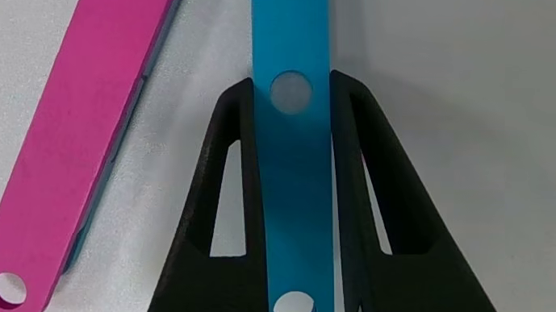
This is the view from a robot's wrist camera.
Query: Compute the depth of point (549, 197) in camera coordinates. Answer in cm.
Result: Around 13.8 centimeters.
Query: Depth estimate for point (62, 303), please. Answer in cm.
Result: About 14.0 centimeters from the camera.
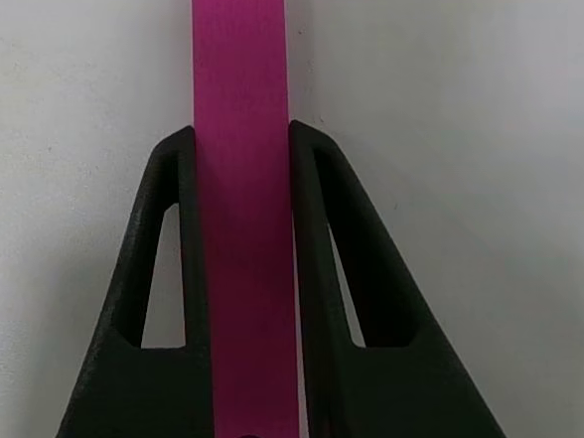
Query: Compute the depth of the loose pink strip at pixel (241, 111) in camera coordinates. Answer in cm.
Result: Around 11.8 centimeters.
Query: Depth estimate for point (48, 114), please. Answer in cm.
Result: About 11.9 centimeters from the camera.
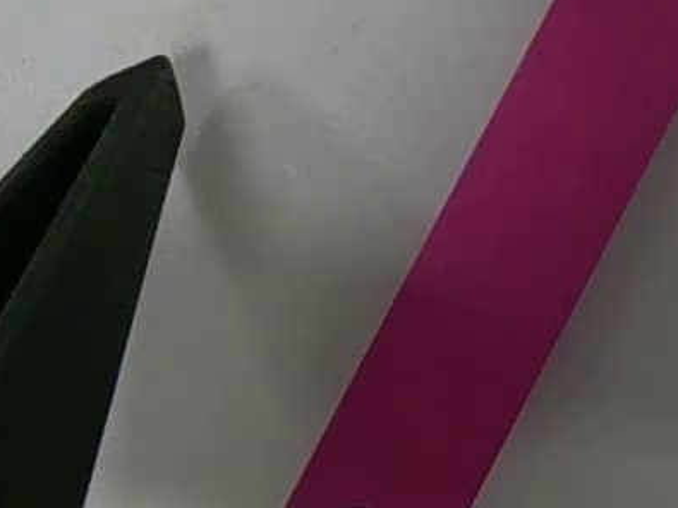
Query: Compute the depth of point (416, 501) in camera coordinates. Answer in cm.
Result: Around 12.3 centimeters.
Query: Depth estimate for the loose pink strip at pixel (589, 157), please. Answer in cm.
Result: About 12.0 centimeters from the camera.
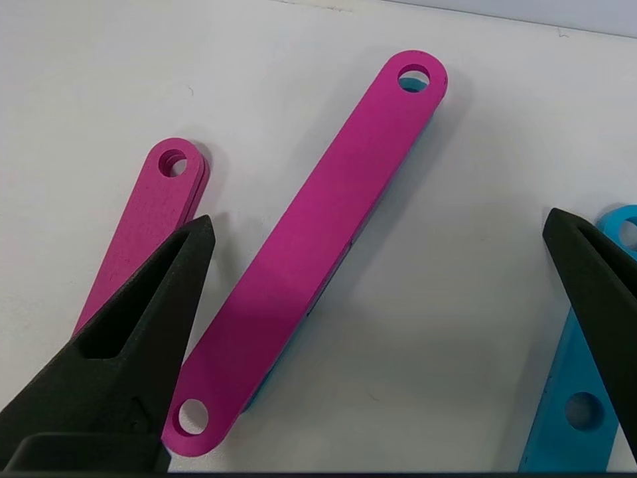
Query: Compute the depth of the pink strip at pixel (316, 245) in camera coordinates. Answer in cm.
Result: Around 11.9 centimeters.
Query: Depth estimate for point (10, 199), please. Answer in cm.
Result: About 14.9 centimeters from the camera.
